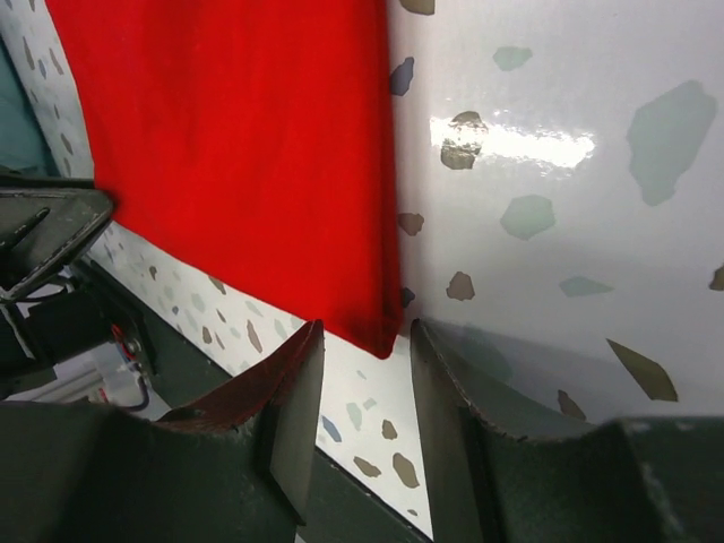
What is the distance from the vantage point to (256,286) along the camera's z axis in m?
0.21

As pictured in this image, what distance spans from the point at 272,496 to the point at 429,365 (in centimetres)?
4.7

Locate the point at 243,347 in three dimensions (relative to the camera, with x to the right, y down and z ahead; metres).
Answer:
(-0.077, 0.042, 0.268)

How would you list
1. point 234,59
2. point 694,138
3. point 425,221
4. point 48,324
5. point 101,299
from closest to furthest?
1. point 694,138
2. point 425,221
3. point 234,59
4. point 48,324
5. point 101,299

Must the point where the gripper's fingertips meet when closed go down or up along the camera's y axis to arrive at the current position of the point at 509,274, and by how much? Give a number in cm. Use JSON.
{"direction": "up", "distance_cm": 1.9}

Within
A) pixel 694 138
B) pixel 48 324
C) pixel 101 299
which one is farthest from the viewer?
pixel 101 299

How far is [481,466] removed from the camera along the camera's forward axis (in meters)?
0.06

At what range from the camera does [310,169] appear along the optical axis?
148 mm

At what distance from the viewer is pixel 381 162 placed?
12.8 centimetres

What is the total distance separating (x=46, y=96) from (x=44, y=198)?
0.495 feet

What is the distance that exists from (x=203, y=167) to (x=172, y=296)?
15.8 centimetres

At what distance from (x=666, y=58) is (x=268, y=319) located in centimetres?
19.4

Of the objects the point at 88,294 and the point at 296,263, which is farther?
the point at 88,294

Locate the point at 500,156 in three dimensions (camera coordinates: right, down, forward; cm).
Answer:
(3.1, -2.9, 10.6)

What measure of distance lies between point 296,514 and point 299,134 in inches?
4.34

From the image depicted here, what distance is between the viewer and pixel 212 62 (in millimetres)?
165

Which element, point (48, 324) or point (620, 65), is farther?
point (48, 324)

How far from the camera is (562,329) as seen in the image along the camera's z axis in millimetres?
113

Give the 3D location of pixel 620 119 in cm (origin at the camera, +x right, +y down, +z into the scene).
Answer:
(4.8, -3.1, 8.6)

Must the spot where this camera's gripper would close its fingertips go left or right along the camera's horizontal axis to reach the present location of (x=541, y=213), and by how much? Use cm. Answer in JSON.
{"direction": "right", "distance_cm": 4.2}

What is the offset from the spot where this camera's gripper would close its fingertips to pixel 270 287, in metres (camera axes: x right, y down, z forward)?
(-0.044, -0.014, 0.051)

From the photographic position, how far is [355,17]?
114mm

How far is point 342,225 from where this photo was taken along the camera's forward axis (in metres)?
0.15

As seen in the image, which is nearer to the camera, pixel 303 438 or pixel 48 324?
pixel 303 438

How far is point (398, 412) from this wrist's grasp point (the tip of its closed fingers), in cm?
4.9

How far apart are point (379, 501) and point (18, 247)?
0.25 m

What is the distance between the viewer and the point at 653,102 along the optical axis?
0.08 metres
